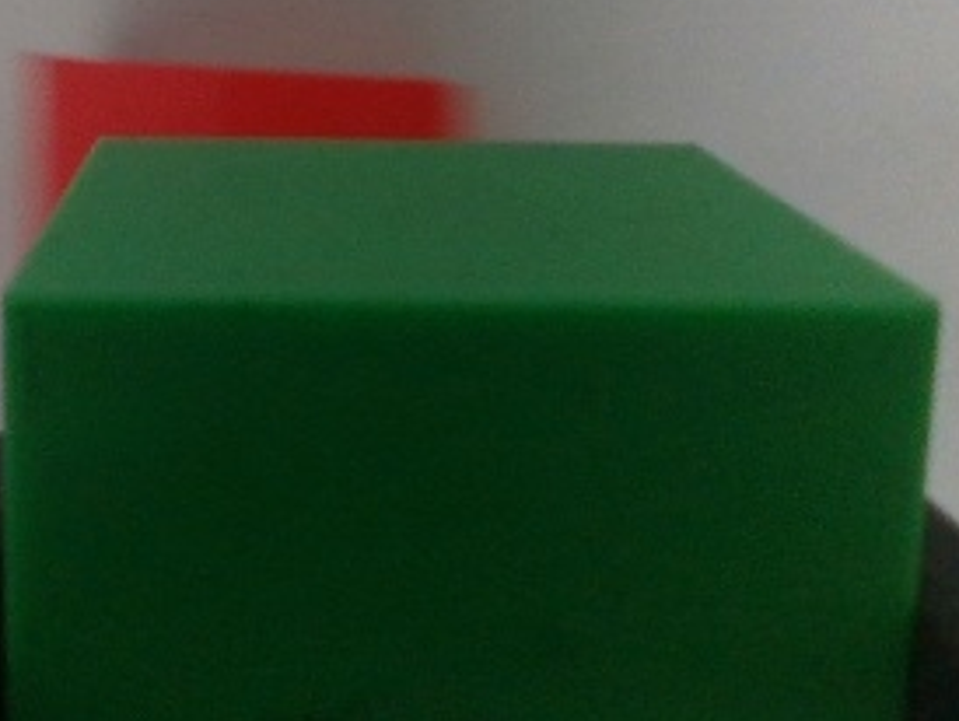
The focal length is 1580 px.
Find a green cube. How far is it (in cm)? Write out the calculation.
Position in the image: (467, 404)
Edge pixels: (5, 462), (922, 462)
Size in pixels = 922 - 5 = 917 px
True size ≈ 5.5 cm
Distance from the camera = focal length * true size / size in pixels = 1580 * 5.5 / 917 = 9.5 cm
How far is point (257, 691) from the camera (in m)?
0.094
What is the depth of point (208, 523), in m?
0.093
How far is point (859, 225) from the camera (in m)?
0.237
